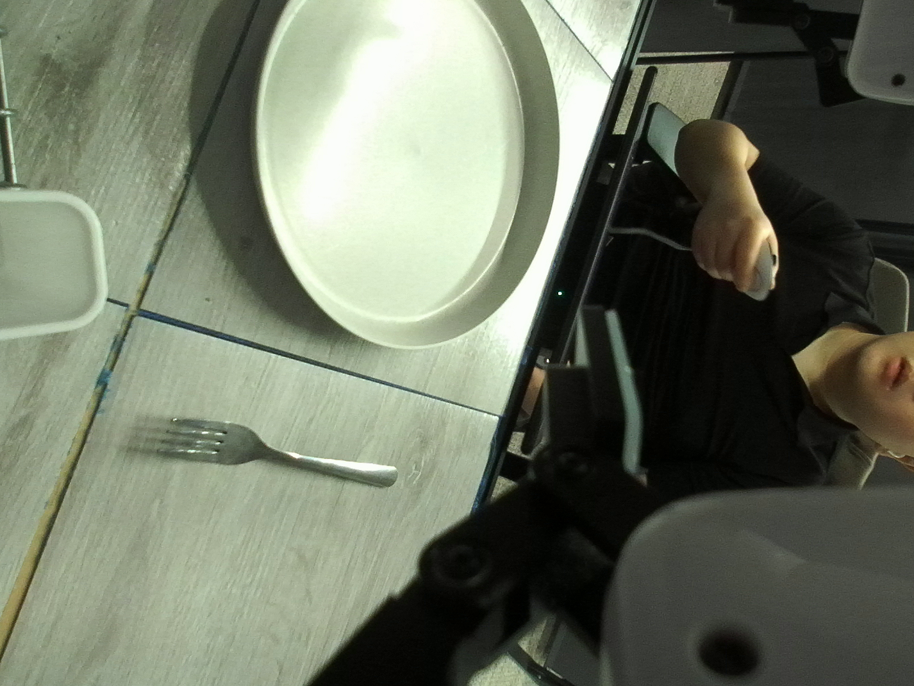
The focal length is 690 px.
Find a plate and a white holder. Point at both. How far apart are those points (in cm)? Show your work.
Plate: at (393, 147), depth ≈ 43.8 cm
White holder: at (15, 269), depth ≈ 29.3 cm
Difference in the image plane ≈ 16.2 cm
Depth difference = 43.8 - 29.3 = 14.5 cm
Distance = sqrt(difference in the image plane^2 + depth difference^2) = sqrt(16.2^2 + 14.5^2) = 21.7 cm
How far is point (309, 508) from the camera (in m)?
0.444
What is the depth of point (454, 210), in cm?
48.9
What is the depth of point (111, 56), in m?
0.308
